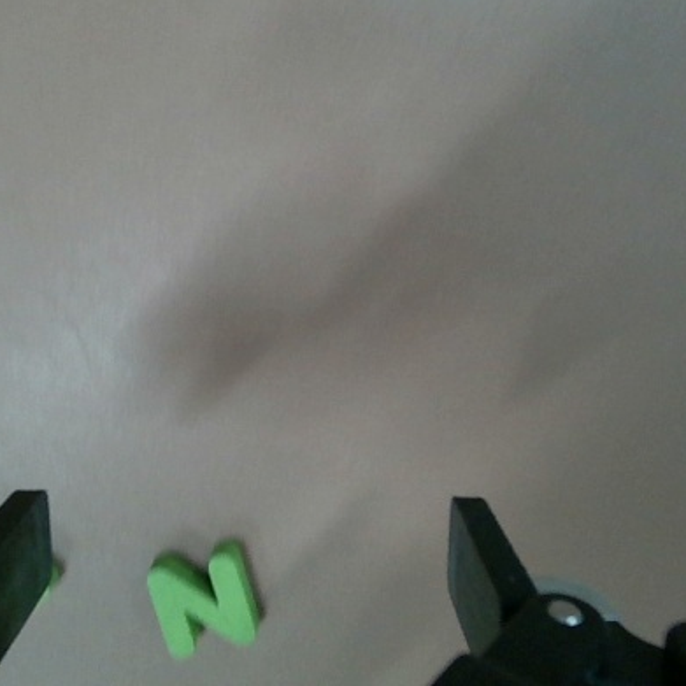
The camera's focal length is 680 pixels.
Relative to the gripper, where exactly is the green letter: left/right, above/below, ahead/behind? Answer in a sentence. In the end effector's own frame, reaching the green letter takes a move of 1.7 cm left, 4.4 cm down and 4.3 cm forward.
